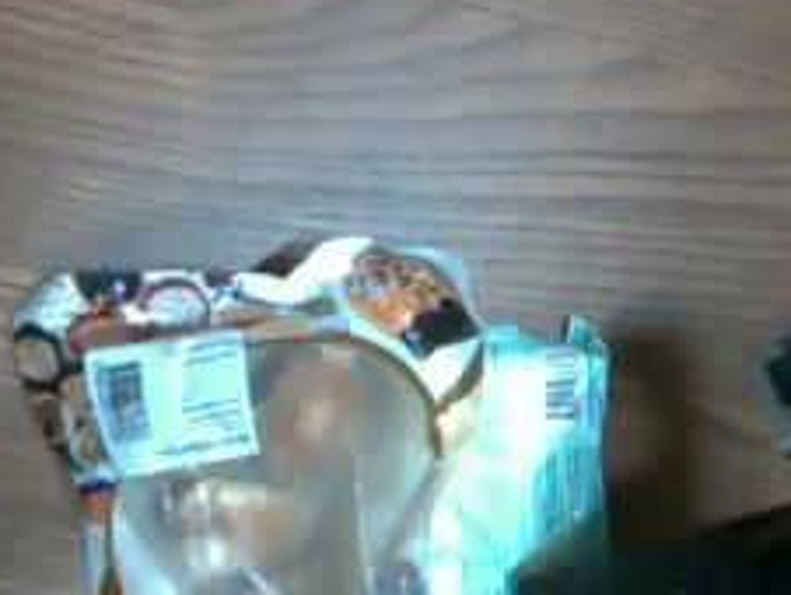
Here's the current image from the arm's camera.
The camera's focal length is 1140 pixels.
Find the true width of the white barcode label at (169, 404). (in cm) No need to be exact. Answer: ~5 cm.
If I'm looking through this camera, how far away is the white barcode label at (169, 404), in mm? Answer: ~340 mm.
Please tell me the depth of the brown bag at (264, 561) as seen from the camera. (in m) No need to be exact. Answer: ~0.37 m.
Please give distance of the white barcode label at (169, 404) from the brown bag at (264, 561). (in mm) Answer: ~69 mm.
